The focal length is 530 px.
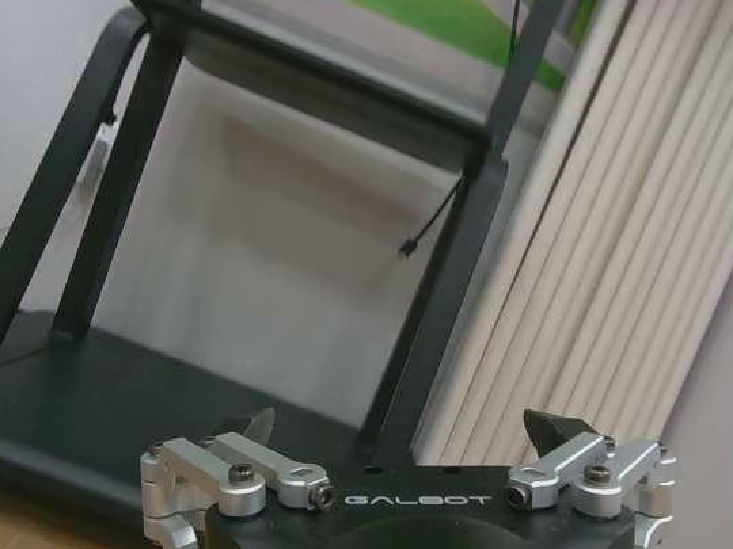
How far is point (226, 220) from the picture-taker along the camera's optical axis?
3.083 ft

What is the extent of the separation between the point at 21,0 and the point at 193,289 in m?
0.552

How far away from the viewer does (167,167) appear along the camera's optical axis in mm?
933

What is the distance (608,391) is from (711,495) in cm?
20.4

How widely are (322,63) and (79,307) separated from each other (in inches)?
21.63

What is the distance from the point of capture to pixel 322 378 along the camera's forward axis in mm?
961

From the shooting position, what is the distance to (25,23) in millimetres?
906

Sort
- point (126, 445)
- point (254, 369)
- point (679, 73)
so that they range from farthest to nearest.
point (254, 369) > point (679, 73) > point (126, 445)

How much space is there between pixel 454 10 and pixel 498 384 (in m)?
0.627

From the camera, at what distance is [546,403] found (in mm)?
826

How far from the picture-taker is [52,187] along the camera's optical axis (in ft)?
2.158

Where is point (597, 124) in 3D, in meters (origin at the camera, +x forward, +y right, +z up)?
(0.796, 0.344, 0.224)

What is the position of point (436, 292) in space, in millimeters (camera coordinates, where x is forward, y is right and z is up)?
(681, 88, -23)

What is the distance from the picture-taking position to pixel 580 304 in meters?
0.810

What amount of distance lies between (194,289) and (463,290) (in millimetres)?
503

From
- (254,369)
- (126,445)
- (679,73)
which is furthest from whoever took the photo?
(254,369)

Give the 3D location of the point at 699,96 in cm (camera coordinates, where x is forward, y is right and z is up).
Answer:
(79.8, 49.9, 26.7)

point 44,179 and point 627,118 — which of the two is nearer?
point 44,179

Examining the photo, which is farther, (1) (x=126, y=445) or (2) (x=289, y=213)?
(2) (x=289, y=213)

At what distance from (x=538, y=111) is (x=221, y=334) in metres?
0.679

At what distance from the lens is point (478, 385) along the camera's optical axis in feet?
2.648

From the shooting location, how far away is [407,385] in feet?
2.149

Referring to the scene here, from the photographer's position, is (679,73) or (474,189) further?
(679,73)
